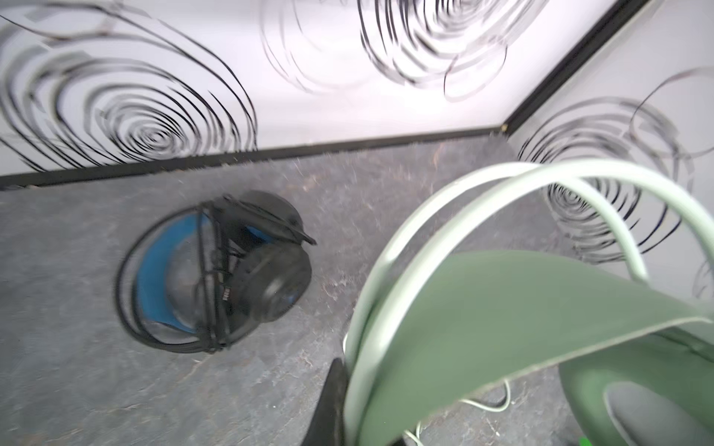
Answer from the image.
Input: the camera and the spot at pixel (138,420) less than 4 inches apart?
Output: nope
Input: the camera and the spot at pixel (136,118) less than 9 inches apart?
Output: nope
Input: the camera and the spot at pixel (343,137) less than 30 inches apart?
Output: yep
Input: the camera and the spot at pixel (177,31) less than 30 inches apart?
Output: yep
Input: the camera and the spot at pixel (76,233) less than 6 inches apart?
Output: nope
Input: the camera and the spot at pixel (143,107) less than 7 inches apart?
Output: nope
